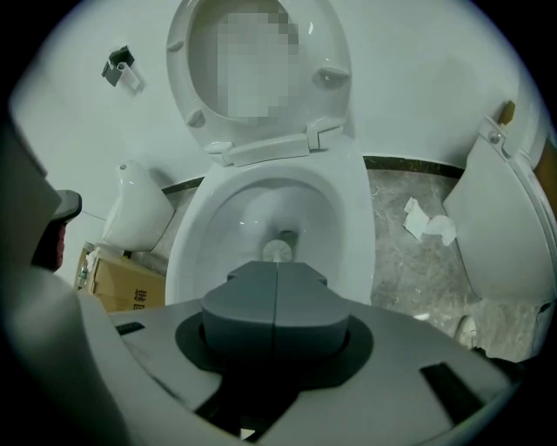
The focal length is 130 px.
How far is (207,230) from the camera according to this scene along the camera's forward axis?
27.6 cm

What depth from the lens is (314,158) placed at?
234 millimetres

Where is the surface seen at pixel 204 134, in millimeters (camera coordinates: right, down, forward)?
(-170, -207, 251)

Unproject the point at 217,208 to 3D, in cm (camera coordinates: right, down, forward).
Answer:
(-14.3, -3.4, 29.5)

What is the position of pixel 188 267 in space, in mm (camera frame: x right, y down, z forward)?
(-167, 84, 212)

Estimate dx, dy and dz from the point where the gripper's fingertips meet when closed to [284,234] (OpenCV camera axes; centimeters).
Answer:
(3.0, -1.2, 33.7)

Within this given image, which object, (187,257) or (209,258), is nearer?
(187,257)

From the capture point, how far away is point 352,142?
22.7 cm

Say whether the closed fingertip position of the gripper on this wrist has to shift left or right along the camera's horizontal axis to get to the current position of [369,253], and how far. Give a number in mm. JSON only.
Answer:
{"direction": "right", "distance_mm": 115}

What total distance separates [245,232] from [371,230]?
1.046ft

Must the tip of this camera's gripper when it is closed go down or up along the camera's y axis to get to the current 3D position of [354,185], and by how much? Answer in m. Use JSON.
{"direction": "up", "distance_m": 0.110}

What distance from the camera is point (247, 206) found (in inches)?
14.63

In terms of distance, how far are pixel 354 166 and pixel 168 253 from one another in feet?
3.771

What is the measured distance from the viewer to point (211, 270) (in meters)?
0.256

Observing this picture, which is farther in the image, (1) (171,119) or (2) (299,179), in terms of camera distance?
(1) (171,119)

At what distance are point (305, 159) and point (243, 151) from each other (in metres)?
0.131

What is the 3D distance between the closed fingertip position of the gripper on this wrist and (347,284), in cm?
8.7

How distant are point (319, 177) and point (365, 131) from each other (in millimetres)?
561

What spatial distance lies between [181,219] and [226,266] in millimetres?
896

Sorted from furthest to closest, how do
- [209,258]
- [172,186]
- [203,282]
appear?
[172,186], [209,258], [203,282]

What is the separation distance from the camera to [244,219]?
0.379 m

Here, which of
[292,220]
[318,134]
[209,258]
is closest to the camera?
[318,134]

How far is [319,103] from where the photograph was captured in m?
0.174

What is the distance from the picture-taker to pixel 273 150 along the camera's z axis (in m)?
0.244

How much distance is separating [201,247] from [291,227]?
269 mm

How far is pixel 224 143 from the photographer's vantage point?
0.871 ft

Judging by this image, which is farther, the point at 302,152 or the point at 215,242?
the point at 215,242
